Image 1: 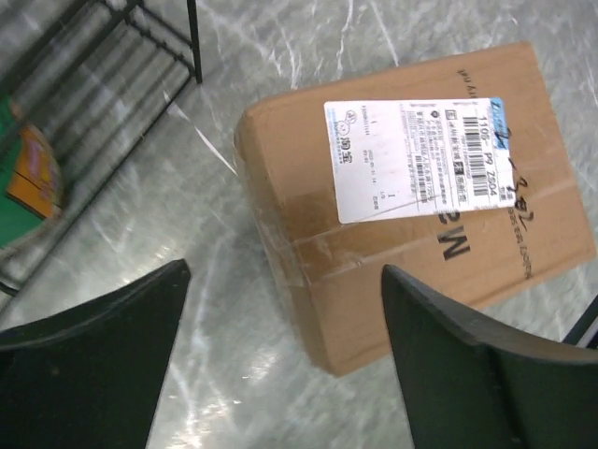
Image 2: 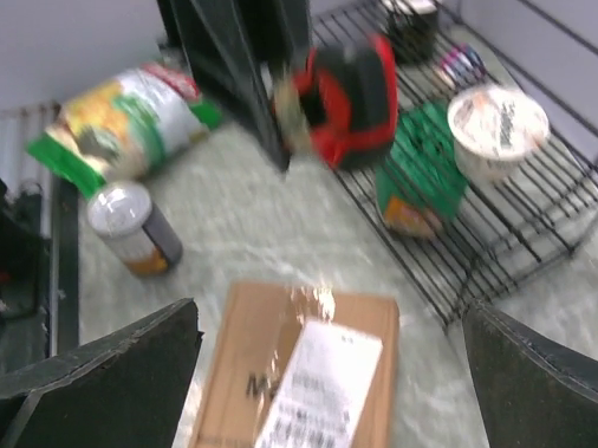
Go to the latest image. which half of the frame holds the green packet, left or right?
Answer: right
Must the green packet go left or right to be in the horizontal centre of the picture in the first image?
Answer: right
